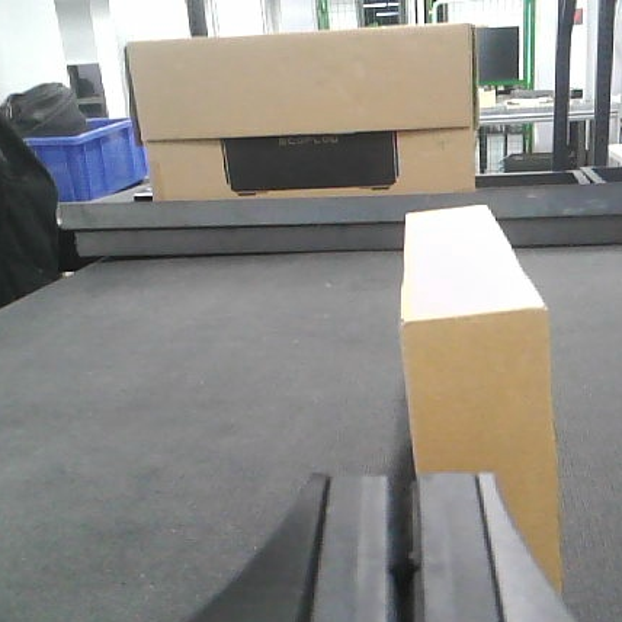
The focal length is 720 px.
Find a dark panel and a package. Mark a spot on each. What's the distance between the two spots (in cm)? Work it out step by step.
Dark panel: pixel (310, 163), depth ≈ 100.5 cm
Package: pixel (477, 365), depth ≈ 24.5 cm
Offset in the image plane ≈ 27.1 cm
Depth offset = 100.5 - 24.5 = 76.0 cm
Straight-line distance = √(offset in the image plane² + depth offset²) = √(27.1² + 76.0²) = 80.7 cm
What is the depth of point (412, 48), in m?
0.947
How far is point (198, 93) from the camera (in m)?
0.986
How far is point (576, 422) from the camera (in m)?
0.506
